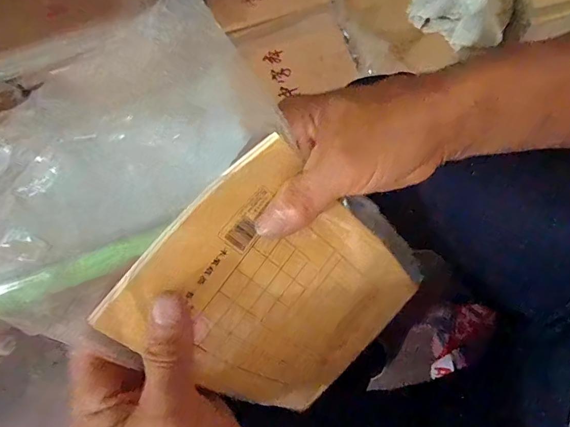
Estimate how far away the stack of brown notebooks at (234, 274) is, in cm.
24.4
